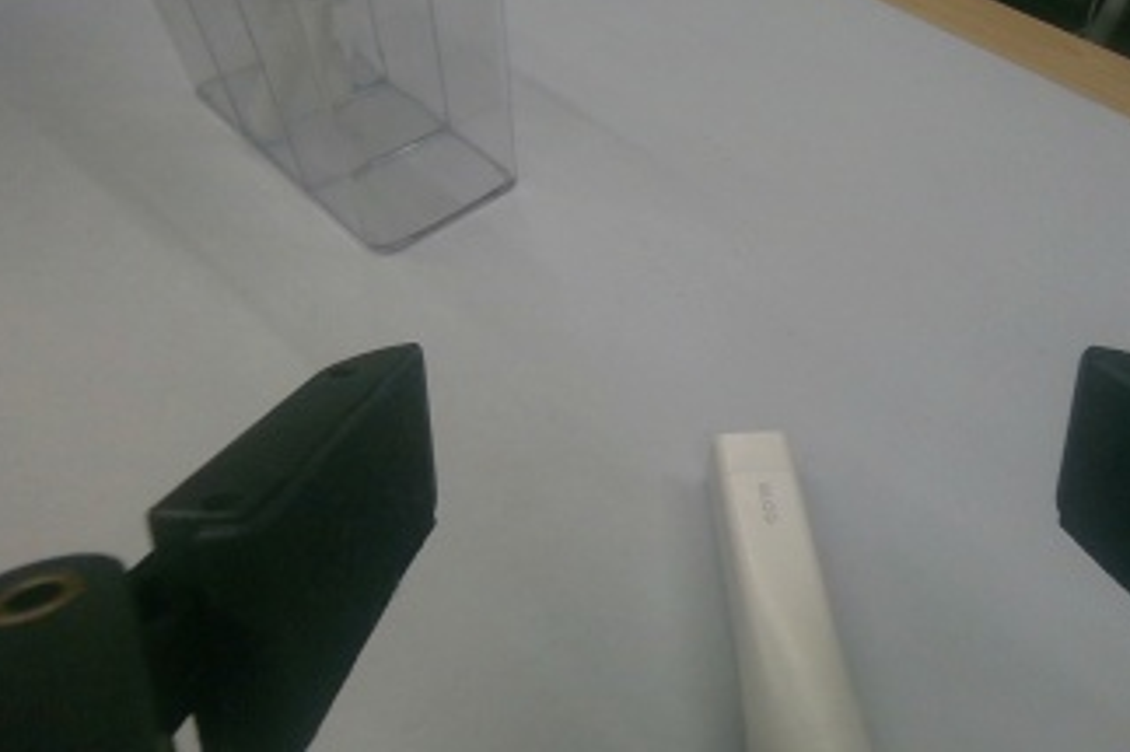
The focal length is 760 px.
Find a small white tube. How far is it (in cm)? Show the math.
Location: (802, 715)
Edges: (731, 602), (825, 588)
Apparent size = √((825 - 731)² + (602 - 588)²) = 95 px
Real size ≈ 2.0 cm
Depth = focal length × real size / apparent size = 760 × 2.0 / 95 = 16.0 cm
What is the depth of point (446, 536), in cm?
18.6
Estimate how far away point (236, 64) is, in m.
0.235
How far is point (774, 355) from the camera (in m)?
0.233
